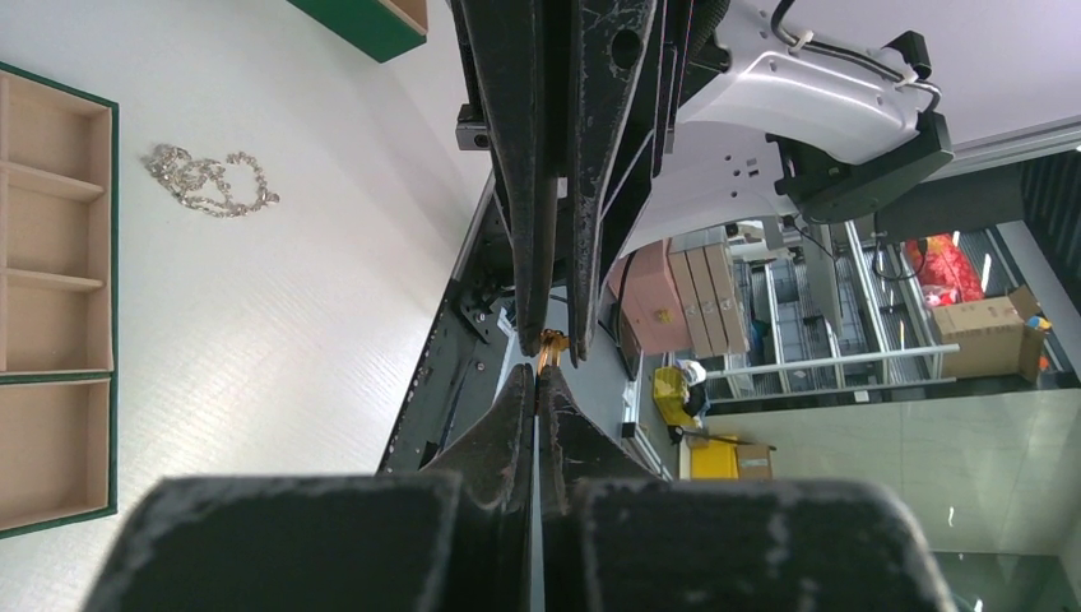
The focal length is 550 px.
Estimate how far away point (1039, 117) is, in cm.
75.2
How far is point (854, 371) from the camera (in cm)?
384.0
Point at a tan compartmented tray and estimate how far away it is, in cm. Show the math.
Location: (58, 152)
Endpoints: (58, 86), (58, 520)
Apparent size = 520 - 86 = 434 px
True size ≈ 21.2 cm
Distance from the camera = focal length * true size / apparent size = 550 * 21.2 / 434 = 26.9 cm
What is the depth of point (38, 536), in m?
0.255
